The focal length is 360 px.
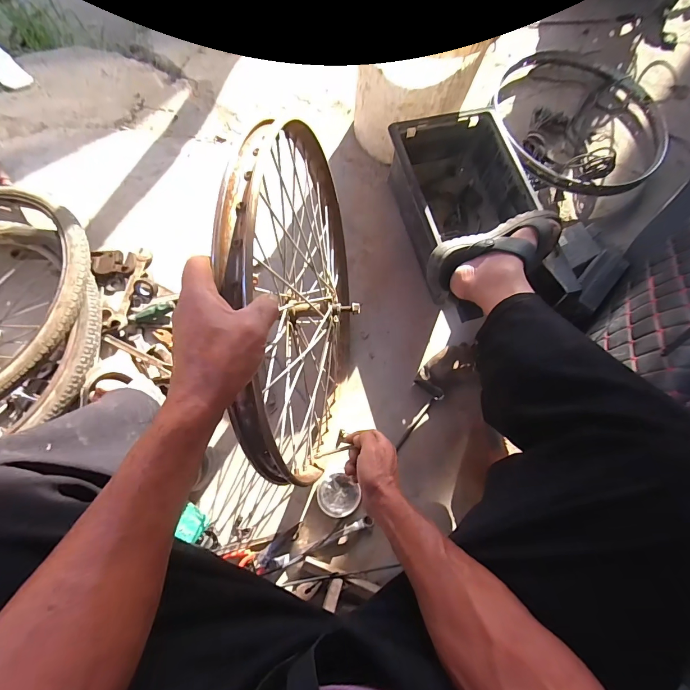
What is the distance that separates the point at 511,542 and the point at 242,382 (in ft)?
1.324

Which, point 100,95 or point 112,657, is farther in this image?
point 100,95

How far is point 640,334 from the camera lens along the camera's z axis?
0.595 meters

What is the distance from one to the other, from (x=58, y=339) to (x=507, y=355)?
80.2 cm

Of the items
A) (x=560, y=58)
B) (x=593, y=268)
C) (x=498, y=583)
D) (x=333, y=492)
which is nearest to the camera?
(x=498, y=583)

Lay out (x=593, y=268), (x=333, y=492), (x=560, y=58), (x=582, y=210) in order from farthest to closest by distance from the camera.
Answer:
1. (x=560, y=58)
2. (x=582, y=210)
3. (x=593, y=268)
4. (x=333, y=492)

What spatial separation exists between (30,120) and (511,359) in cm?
133.4

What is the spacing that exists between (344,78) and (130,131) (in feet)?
2.056

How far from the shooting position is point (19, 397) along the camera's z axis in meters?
0.732

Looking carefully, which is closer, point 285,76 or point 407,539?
point 407,539

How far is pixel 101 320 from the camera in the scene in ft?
2.521

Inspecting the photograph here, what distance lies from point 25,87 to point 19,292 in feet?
2.203

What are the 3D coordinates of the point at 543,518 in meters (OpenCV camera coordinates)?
(0.243, 0.213, 0.434)

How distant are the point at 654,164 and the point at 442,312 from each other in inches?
29.79

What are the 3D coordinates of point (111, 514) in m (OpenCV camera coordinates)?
(-0.155, 0.113, 0.239)

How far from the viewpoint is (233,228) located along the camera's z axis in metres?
0.331

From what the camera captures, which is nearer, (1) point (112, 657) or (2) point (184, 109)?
(1) point (112, 657)

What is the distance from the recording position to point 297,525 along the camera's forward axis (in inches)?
27.37

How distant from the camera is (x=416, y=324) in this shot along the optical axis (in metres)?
0.843

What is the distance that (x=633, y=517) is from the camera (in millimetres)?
352

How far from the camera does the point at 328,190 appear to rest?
25.52 inches

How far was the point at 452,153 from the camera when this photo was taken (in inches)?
35.31

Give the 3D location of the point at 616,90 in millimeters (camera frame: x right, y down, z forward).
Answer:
(824, -772, 1087)
